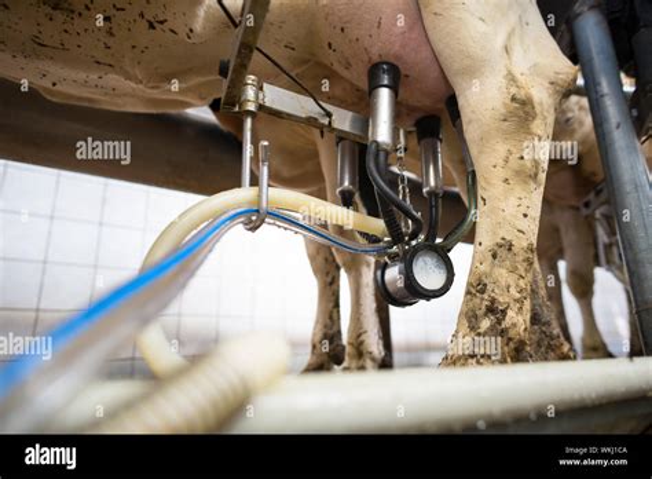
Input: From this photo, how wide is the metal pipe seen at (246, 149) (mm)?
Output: 16 millimeters
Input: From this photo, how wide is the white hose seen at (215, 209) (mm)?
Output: 27 millimeters
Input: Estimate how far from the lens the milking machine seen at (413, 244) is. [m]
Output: 0.935 meters
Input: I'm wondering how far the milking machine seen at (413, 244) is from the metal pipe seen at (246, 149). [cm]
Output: 33.5 centimeters
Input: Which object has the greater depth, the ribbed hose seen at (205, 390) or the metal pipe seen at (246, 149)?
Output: the metal pipe
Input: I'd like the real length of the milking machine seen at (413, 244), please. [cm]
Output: 42.2 centimeters
